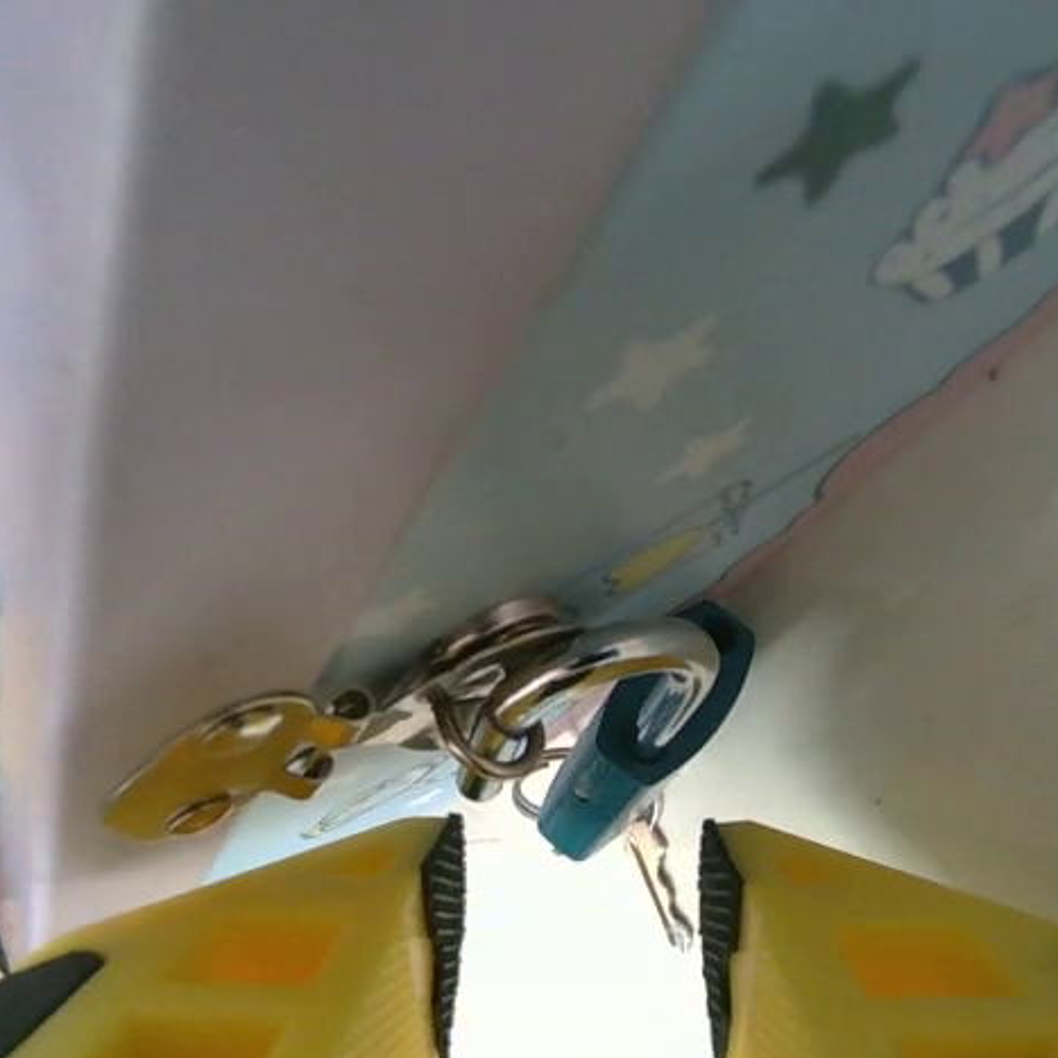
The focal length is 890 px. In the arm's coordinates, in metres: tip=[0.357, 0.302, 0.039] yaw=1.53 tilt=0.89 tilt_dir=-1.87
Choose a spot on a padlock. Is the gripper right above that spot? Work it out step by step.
Padlock: pixel (617, 748)
Going straight down, the gripper lands at: (610, 848)
Offset right in the picture: about 0.000 m
Offset up in the picture: about 0.012 m
Picture right, in the arm's axes = (cos(yaw), sin(yaw)) = (cos(1.53), sin(1.53)) = (0.041, 0.999)
Picture up, in the arm's axes = (-sin(yaw), cos(yaw)) = (-0.999, 0.041)
Move = offset right * picture right + offset up * picture up = 0.000 * (0.041, 0.999) + 0.012 * (-0.999, 0.041) = (-0.012, 0.000) m
Target = tip + move = (0.357, 0.302) + (-0.012, 0.000) = (0.345, 0.302) m
Distance to move = sqrt((-0.012)^2 + 0.000^2) = 0.012 m
Lined up (within 0.02 m)? 0.012 < 0.02, so yes
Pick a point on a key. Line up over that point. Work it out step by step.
Key: pixel (649, 873)
Going straight down, the gripper lands at: (610, 848)
Offset right in the picture: about -0.017 m, ignoring height (the point only appears right of the landing spot because of the viewpoint)
Offset up in the picture: about -0.023 m
Picture right, in the arm's axes = (cos(yaw), sin(yaw)) = (cos(1.53), sin(1.53)) = (0.041, 0.999)
Picture up, in the arm's axes = (-sin(yaw), cos(yaw)) = (-0.999, 0.041)
Move = offset right * picture right + offset up * picture up = -0.017 * (0.041, 0.999) + (-0.023) * (-0.999, 0.041) = (0.022, -0.018) m
Target = tip + move = (0.357, 0.302) + (0.022, -0.018) = (0.379, 0.284) m
Distance to move = sqrt(0.022^2 + (-0.018)^2) = 0.028 m
Lined up to begin with (within 0.02 m)? 0.028 >= 0.02, so no
